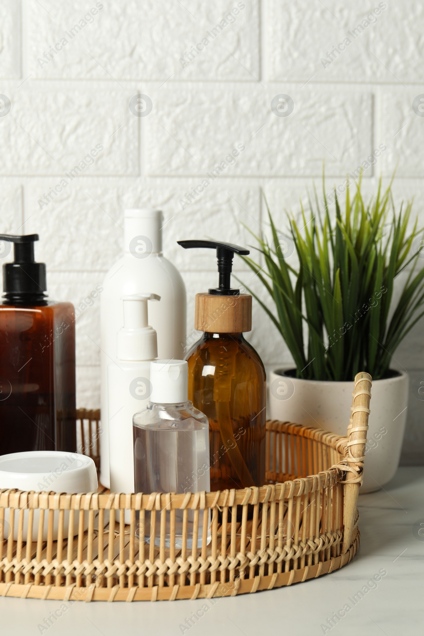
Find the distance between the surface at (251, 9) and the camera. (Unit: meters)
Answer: Approx. 0.89 m.
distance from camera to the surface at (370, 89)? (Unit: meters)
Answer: Approx. 0.91 m.
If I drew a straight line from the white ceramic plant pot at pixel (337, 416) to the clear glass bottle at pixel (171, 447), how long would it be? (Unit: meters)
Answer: Approx. 0.21 m.
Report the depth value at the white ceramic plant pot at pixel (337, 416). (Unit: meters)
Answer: Approx. 0.78 m.
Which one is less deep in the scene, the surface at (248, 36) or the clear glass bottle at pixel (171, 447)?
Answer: The clear glass bottle at pixel (171, 447).
